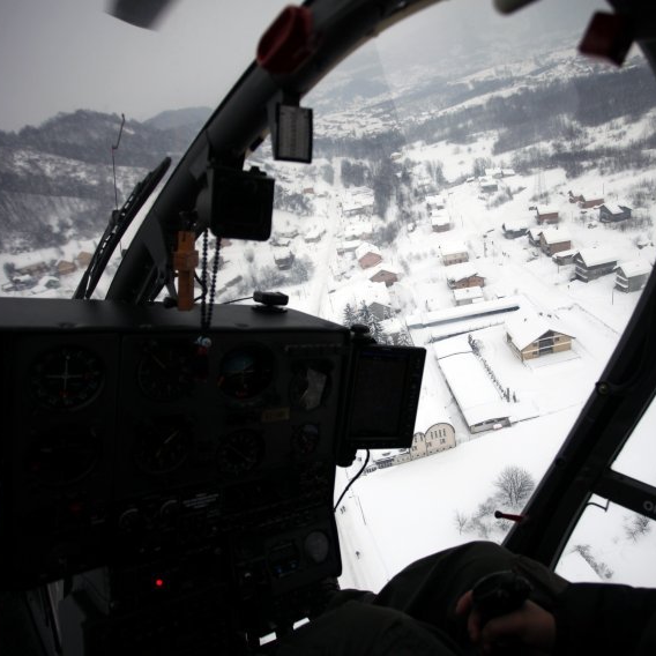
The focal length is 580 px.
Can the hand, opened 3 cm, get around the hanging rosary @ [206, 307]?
yes
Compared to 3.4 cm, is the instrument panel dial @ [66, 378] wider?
yes
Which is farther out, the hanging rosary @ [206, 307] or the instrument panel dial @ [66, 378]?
the hanging rosary
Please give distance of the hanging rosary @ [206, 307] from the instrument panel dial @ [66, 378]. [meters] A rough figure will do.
roughly 0.17 m
